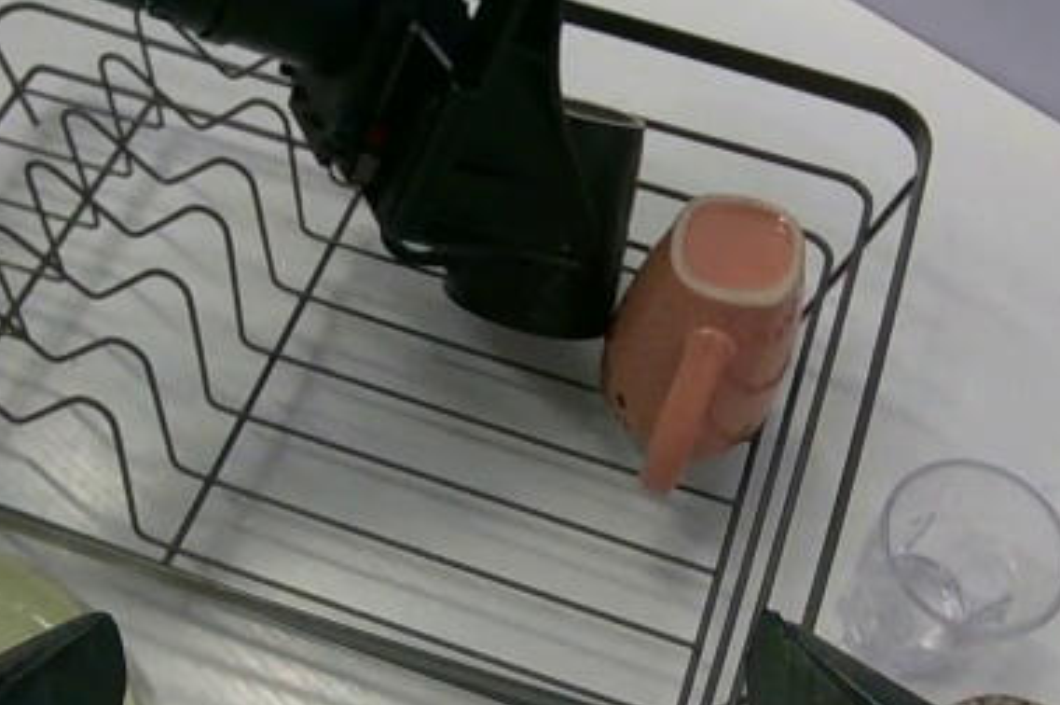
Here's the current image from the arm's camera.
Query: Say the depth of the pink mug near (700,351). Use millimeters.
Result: around 358 millimeters
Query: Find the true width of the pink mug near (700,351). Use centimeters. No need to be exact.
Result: around 6 centimeters
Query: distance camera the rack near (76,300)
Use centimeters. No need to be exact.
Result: around 47 centimeters
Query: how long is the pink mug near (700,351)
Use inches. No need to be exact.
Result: around 4 inches
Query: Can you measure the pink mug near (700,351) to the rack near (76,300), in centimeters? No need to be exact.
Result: around 27 centimeters
